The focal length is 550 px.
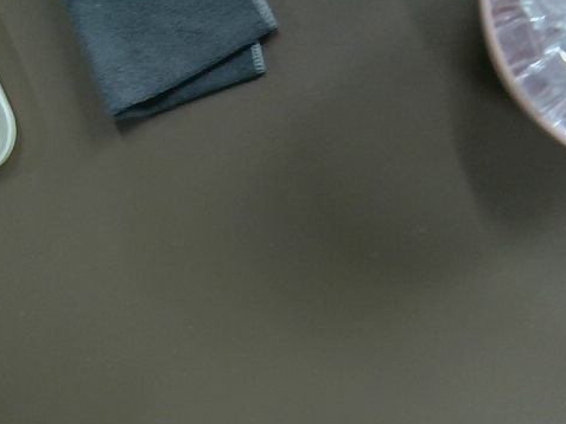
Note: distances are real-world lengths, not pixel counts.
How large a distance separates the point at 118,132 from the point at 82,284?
0.12 metres

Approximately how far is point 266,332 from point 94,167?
0.17 meters

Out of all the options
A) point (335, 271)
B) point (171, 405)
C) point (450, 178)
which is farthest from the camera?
point (171, 405)

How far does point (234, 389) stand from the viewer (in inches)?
15.53

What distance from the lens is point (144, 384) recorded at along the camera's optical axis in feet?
1.32

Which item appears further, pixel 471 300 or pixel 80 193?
pixel 80 193

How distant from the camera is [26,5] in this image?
38.4cm

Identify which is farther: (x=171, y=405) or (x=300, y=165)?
(x=171, y=405)

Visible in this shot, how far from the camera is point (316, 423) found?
389 mm

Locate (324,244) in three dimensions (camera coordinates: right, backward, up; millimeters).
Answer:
(28, -377, -22)

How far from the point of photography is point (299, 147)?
0.37m

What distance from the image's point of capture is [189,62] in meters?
0.36

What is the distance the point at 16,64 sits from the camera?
0.40 m

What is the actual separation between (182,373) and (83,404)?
0.08 meters

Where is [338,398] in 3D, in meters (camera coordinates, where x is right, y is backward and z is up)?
(0.040, -0.386, -0.133)

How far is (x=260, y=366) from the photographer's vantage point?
1.281 feet

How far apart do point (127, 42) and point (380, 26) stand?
16.4cm

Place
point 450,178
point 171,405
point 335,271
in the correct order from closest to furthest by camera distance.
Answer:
1. point 450,178
2. point 335,271
3. point 171,405

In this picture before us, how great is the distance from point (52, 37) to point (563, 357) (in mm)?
409

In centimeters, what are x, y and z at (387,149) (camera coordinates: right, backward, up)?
(6.9, -36.7, 4.1)

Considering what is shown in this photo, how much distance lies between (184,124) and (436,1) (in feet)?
0.59

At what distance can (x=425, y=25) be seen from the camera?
1.151 ft
